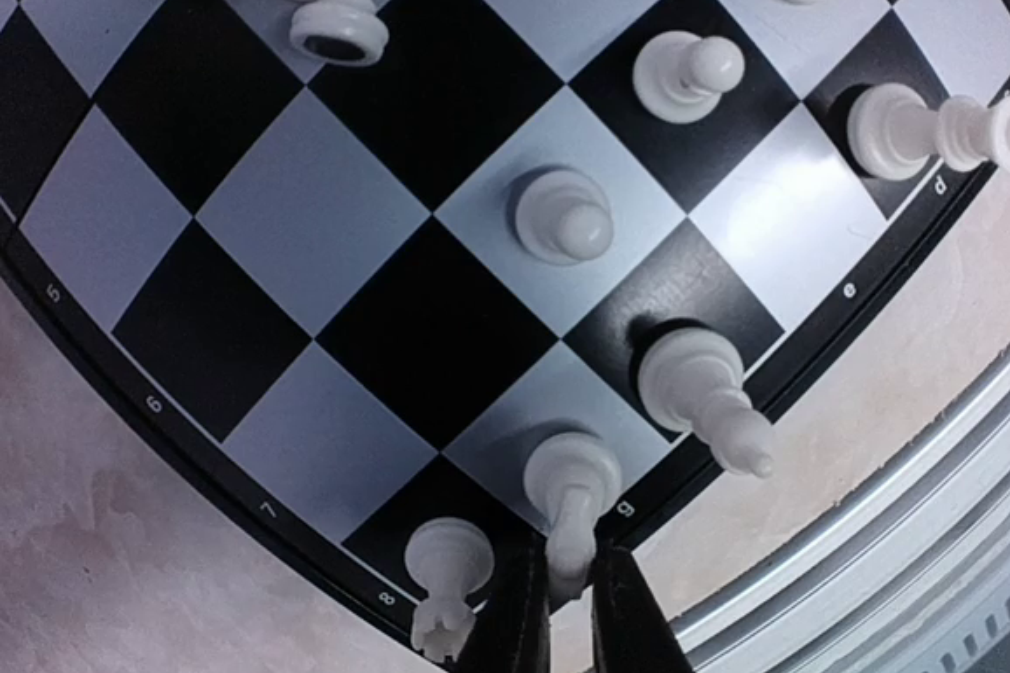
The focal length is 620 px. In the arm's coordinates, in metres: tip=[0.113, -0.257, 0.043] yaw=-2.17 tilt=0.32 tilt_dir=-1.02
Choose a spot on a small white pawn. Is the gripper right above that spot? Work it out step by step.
Small white pawn: at (685, 72)
Where the gripper would land: (569, 572)
Offset right in the picture ≈ 0.019 m
Offset up in the picture ≈ 0.078 m
Picture right, in the arm's axes = (cos(yaw), sin(yaw)) = (cos(-2.17), sin(-2.17)) = (-0.564, -0.826)
Picture up, in the arm's axes = (-sin(yaw), cos(yaw)) = (0.826, -0.564)
Move = offset right × picture right + offset up × picture up = 0.019 × (-0.564, -0.826) + 0.078 × (0.826, -0.564) = (0.054, -0.060) m
New position = tip + move = (0.113, -0.257) + (0.054, -0.060) = (0.167, -0.317) m
Length of the move = √(0.054² + (-0.060)²) = 0.081 m
Lined up (within 0.02 m)? 0.081 ≥ 0.02, so no
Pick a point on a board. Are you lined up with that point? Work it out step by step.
Board: at (257, 238)
Where the gripper would land: (569, 572)
Offset right in the picture ≈ -0.051 m
Offset up in the picture ≈ 0.055 m
Picture right, in the arm's axes = (cos(yaw), sin(yaw)) = (cos(-2.17), sin(-2.17)) = (-0.564, -0.826)
Picture up, in the arm's axes = (-sin(yaw), cos(yaw)) = (0.826, -0.564)
Move = offset right × picture right + offset up × picture up = -0.051 × (-0.564, -0.826) + 0.055 × (0.826, -0.564) = (0.074, 0.011) m
New position = tip + move = (0.113, -0.257) + (0.074, 0.011) = (0.187, -0.246) m
Length of the move = √(0.074² + 0.011²) = 0.075 m
Lined up (within 0.02 m)? 0.075 ≥ 0.02, so no
